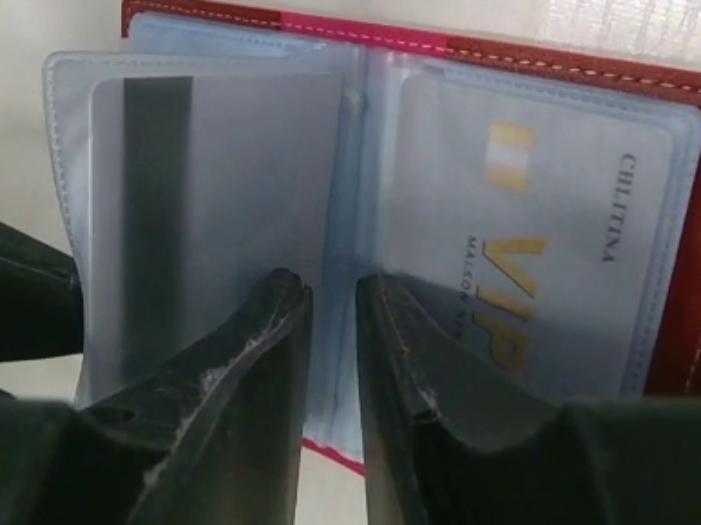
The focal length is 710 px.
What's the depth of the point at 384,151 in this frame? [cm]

Around 13.8 cm.

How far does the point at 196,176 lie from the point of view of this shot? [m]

Approximately 0.118 m.

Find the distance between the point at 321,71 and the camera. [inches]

Its depth is about 5.4 in.

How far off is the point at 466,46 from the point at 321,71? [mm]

It comes to 29 mm.

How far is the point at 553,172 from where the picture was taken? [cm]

11.8 cm, roughly.

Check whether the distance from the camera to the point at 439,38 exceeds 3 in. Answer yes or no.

yes

